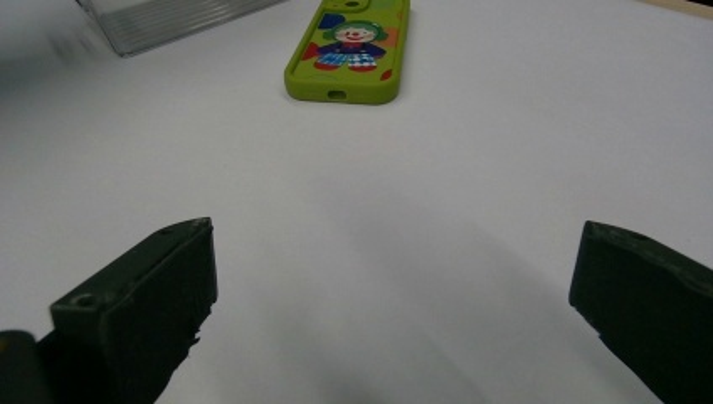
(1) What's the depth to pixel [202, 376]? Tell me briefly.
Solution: Approximately 5.2 inches.
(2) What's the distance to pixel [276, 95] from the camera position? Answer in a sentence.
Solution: Its depth is about 9.7 inches.
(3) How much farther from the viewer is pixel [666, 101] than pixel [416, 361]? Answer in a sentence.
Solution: That's about 3.6 inches.
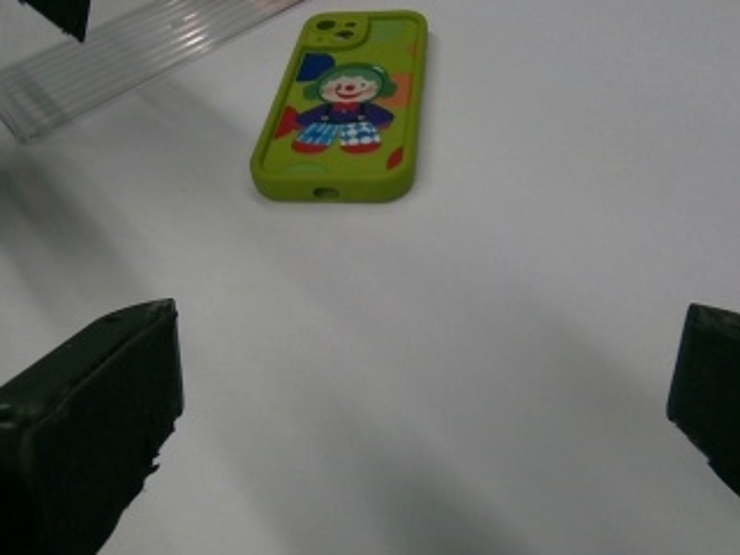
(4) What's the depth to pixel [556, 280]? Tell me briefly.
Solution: Approximately 7.5 inches.
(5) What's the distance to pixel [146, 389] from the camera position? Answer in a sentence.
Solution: Its depth is about 3.0 inches.
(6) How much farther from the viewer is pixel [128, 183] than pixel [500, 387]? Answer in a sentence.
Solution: That's about 3.4 inches.
